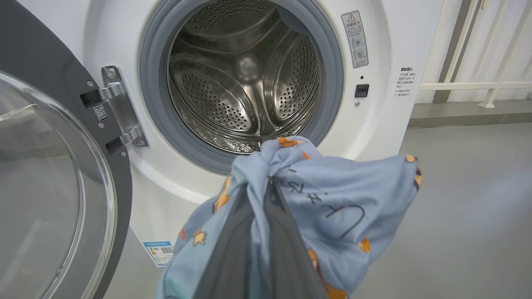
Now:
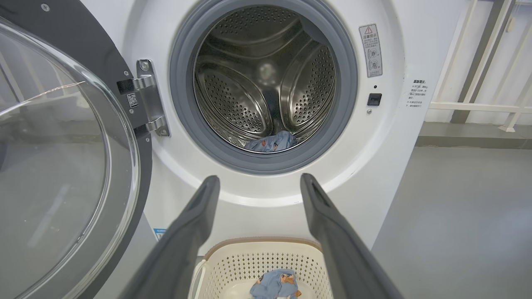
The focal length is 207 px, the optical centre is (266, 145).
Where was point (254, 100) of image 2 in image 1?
[237, 97]
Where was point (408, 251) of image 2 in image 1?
[402, 235]
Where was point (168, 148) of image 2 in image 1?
[148, 159]
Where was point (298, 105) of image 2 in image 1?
[283, 99]
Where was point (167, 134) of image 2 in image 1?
[145, 145]
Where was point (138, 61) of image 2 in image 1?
[103, 68]
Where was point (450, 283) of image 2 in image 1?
[444, 262]
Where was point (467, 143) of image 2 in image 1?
[450, 121]
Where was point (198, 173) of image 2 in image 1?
[184, 182]
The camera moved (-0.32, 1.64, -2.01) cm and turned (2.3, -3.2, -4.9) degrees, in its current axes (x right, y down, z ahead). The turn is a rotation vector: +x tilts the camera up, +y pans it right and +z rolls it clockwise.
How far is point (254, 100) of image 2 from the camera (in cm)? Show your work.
Match in image 1: (237, 97)
Lens distortion: small
Corrected for the turn = (237, 97) rotated by (-2.3, 3.2, 4.9) degrees = (253, 104)
Shift in y = 104 - 100 = 4 px, too small to triangulate
Estimated depth ≈ 68.6 cm
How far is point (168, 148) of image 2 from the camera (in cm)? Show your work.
Match in image 1: (148, 159)
Lens distortion: small
Corrected for the turn = (148, 159) rotated by (-2.3, 3.2, 4.9) degrees = (161, 157)
Shift in y = 157 - 148 = 9 px, too small to triangulate
Estimated depth ≈ 40.4 cm
